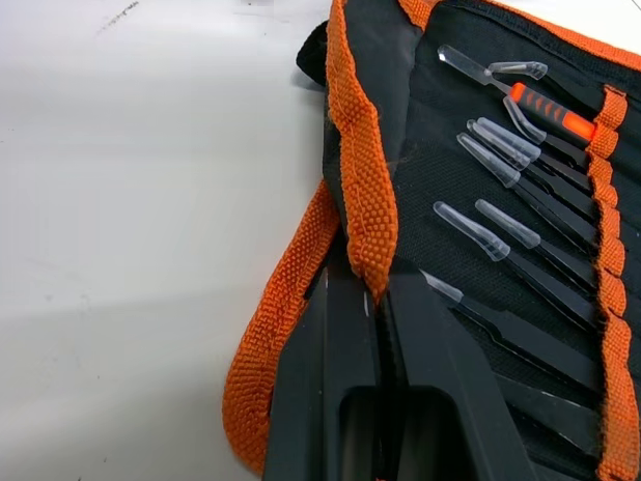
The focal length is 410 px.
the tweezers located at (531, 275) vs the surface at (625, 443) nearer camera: the surface at (625, 443)
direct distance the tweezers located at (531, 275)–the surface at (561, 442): 4.6 centimeters
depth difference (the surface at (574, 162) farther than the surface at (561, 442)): 6.5 centimeters
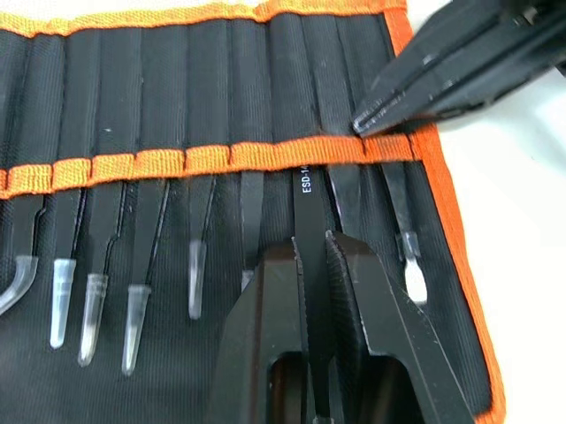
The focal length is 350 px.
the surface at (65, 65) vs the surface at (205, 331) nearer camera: the surface at (205, 331)
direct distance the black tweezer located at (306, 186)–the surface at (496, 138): 7.0 centimeters
